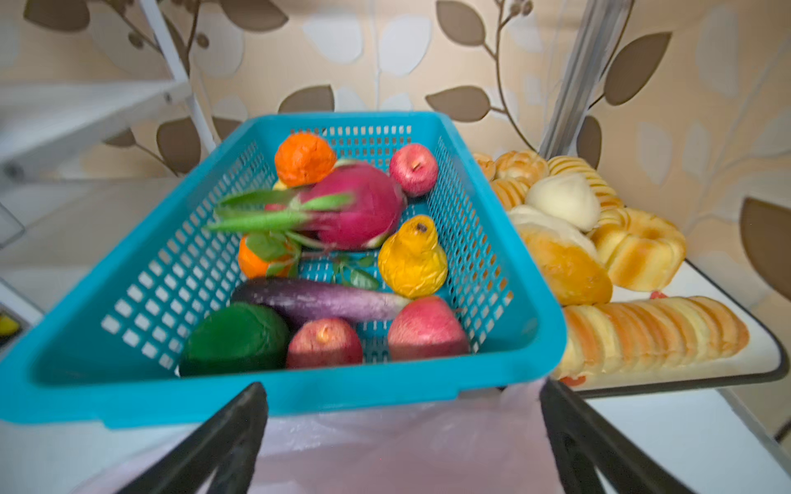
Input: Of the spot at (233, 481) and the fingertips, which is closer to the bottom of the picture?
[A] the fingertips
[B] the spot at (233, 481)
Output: [B]
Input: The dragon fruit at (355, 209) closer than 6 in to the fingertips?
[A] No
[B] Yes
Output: [A]
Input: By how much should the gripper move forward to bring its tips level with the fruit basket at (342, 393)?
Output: 16 mm.
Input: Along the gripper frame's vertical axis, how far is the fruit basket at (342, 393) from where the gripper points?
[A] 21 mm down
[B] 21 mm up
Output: [A]
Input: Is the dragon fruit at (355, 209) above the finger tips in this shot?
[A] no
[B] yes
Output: [B]
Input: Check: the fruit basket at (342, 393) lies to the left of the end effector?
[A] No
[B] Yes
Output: [B]
